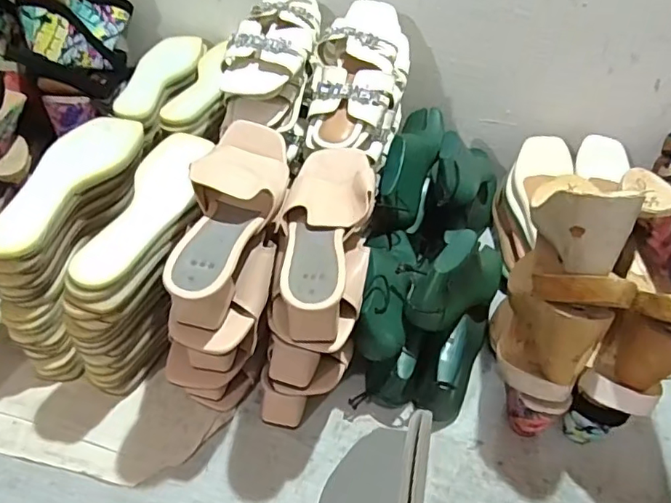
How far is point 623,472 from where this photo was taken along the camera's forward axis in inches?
25.27

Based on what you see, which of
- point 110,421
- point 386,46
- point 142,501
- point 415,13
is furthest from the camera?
point 415,13

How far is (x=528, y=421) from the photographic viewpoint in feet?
2.070

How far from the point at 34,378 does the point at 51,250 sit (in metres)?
0.196

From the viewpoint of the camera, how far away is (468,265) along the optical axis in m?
0.647

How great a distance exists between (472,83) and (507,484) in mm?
564

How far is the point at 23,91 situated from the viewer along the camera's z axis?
78.6cm

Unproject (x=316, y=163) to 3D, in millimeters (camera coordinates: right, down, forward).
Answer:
(-21, -98, 620)

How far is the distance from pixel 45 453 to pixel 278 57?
0.520 meters

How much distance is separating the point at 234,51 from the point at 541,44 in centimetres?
43.1

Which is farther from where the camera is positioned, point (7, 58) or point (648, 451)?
point (7, 58)

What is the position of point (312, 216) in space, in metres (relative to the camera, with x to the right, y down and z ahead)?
(-0.023, -0.035, 0.563)

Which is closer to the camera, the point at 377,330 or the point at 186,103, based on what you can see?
the point at 377,330

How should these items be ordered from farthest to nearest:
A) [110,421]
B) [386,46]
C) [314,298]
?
[386,46]
[110,421]
[314,298]

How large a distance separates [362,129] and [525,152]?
306 mm

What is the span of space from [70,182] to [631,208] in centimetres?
53.9

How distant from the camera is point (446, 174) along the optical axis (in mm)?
750

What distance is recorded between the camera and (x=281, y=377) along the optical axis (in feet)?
1.902

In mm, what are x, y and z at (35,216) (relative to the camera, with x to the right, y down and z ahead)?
(-298, -34, 552)

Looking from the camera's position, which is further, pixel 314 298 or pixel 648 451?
pixel 648 451

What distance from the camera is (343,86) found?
0.689 meters

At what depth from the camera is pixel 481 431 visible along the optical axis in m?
0.667

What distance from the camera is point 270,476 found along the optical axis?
60.2 cm
